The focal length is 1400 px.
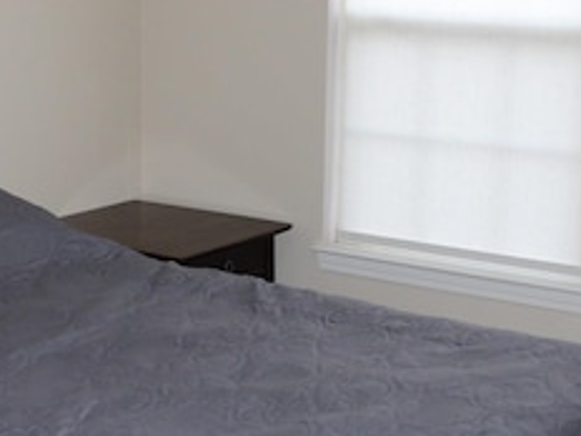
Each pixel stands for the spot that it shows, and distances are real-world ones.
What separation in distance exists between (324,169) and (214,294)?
965 millimetres

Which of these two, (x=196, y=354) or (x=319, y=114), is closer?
(x=196, y=354)

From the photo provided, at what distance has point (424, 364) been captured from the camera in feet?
9.78

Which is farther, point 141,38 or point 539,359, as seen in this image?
point 141,38

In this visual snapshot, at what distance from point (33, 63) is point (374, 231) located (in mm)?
1149

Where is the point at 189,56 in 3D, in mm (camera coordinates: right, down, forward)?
(-327, -520, 4503)

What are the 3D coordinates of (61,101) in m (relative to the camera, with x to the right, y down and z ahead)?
(-0.71, -0.36, 4.31)

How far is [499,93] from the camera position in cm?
398

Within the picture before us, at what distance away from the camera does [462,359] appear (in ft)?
9.88

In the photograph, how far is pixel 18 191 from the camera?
419 centimetres

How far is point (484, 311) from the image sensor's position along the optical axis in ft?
13.4

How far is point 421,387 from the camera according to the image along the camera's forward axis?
9.26ft

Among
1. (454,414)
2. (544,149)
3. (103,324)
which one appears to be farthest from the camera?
(544,149)

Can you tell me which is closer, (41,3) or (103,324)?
(103,324)

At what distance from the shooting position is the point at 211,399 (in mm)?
2747

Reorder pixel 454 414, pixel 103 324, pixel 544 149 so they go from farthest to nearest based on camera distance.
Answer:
pixel 544 149 > pixel 103 324 > pixel 454 414

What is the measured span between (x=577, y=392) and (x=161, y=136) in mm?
2116

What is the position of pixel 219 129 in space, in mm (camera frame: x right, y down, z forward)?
(-229, -284, 4480)

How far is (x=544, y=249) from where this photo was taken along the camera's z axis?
3.98 m

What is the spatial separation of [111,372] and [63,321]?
339 mm

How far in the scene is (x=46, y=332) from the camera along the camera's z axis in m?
3.11

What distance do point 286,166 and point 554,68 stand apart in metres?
0.91

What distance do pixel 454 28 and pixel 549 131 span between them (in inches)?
15.9
